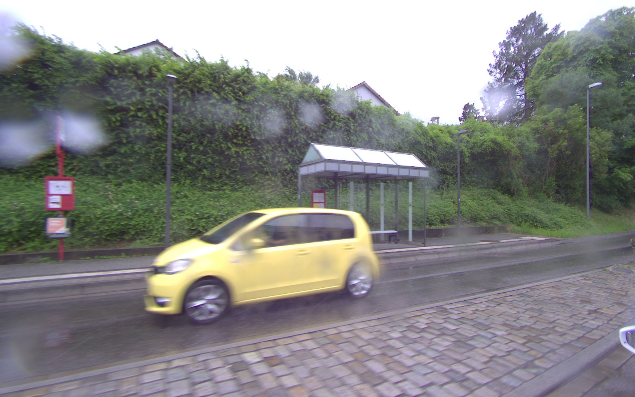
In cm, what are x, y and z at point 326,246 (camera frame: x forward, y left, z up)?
(498, -10, -68)

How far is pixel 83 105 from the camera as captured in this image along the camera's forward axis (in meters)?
9.76

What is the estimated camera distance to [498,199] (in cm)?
1774

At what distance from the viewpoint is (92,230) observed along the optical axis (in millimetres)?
8554

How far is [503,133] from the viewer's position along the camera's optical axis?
58.7ft

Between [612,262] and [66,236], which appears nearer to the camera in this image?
[612,262]

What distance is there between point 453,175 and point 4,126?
18662 mm

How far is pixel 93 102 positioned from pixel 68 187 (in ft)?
12.9

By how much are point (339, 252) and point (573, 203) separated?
84.9ft

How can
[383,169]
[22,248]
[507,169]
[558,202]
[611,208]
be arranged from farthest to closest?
[611,208] > [558,202] > [507,169] > [383,169] > [22,248]

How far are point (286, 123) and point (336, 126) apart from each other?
7.30 ft

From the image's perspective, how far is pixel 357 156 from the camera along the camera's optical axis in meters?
9.85

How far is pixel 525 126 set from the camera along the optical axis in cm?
2049

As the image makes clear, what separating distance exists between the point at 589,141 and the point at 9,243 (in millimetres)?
26365

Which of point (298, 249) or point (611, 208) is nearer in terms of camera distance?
point (298, 249)

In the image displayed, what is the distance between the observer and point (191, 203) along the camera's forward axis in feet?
33.7

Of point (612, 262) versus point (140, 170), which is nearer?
point (612, 262)

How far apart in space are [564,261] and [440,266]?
6359 millimetres

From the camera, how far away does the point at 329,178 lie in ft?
44.2

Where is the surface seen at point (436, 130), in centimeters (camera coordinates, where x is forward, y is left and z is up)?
(1703, -607, 355)

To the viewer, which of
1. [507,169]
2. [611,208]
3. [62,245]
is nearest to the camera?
[62,245]

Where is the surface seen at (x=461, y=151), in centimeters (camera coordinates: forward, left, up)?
(1772, -771, 260)

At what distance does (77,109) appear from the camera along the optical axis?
31.7 feet
